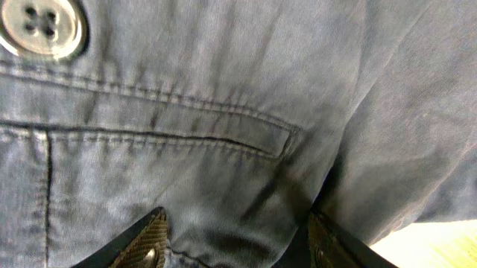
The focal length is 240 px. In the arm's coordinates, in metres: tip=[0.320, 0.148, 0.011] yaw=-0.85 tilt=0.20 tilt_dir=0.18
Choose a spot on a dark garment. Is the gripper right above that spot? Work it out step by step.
Dark garment: at (222, 97)
Spot straight below the gripper: (236, 216)
Error right in the image: about -0.005 m
Error up in the image: about 0.048 m
Image right, in the arm's axes = (cos(yaw), sin(yaw)) = (cos(-0.85), sin(-0.85)) = (0.660, -0.751)
Image up, in the arm's axes = (-sin(yaw), cos(yaw)) = (0.751, 0.660)
Move = error right * image right + error up * image up = -0.005 * (0.660, -0.751) + 0.048 * (0.751, 0.660) = (0.033, 0.035) m
Goal = tip + move = (0.320, 0.148) + (0.033, 0.035) = (0.353, 0.183) m
Distance to move = sqrt(0.033^2 + 0.035^2) = 0.048 m
Lined up (within 0.02 m)? 0.048 >= 0.02, so no
